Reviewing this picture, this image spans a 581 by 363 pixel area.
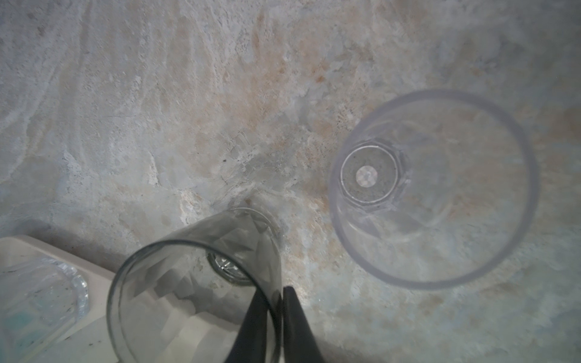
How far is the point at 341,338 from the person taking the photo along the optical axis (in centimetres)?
15.7

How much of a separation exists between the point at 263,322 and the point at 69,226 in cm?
21.3

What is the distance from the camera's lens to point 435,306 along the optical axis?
144mm

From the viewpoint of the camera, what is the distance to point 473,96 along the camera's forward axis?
12.6 centimetres

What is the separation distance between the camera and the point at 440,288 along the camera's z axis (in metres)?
0.142

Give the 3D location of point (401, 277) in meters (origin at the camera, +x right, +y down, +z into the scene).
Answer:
(0.090, 0.064, 0.145)

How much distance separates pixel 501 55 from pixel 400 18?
0.202ft

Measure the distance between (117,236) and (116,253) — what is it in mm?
15

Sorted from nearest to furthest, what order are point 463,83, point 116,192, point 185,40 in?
point 463,83, point 185,40, point 116,192

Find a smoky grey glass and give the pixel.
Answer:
(194, 283)

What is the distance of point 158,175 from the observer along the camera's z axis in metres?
0.164

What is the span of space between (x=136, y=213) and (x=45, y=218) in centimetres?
9.5

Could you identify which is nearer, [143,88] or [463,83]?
[463,83]

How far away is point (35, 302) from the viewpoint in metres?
0.150

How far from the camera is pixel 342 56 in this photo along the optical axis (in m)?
0.134

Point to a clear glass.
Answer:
(433, 188)

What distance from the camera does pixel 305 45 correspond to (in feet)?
0.448

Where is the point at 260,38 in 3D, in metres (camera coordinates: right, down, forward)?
(-0.010, -0.092, 0.140)
